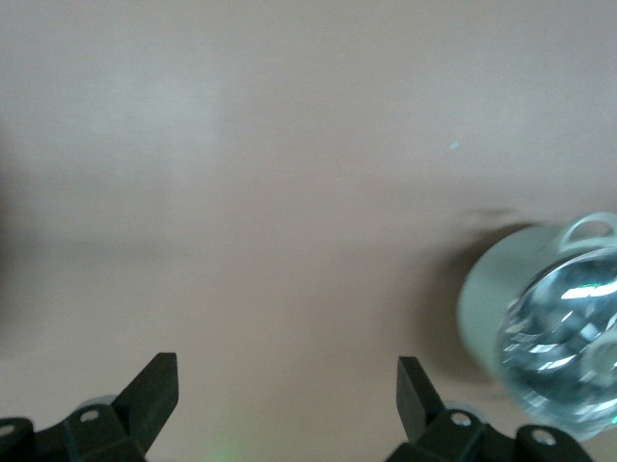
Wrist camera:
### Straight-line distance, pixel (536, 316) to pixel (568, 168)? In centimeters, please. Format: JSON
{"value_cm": 21.9}

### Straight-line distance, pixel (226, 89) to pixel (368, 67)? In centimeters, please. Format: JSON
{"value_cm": 19.5}

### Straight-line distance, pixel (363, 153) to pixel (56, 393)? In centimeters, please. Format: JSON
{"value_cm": 62.7}

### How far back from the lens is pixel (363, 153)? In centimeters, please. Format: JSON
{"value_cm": 52.9}

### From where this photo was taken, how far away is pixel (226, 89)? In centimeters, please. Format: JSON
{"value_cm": 50.6}

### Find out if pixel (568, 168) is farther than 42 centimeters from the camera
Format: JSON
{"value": true}

